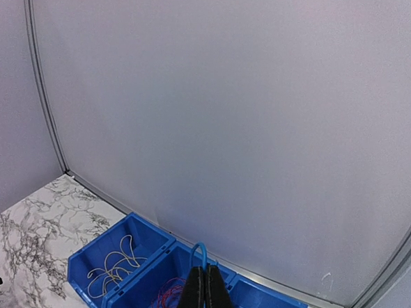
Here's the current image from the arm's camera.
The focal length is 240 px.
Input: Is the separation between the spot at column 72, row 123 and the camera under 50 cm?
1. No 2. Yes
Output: 1.
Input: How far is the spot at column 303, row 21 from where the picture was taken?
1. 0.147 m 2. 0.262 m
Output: 2.
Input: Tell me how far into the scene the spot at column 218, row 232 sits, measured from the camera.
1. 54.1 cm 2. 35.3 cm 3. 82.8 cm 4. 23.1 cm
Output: 1.
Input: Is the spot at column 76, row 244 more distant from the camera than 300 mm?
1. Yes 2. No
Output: 1.
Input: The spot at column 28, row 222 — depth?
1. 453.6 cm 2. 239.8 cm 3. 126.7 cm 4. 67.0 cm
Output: 4.
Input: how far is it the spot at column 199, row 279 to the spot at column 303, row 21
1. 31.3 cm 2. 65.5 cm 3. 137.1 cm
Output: 1.
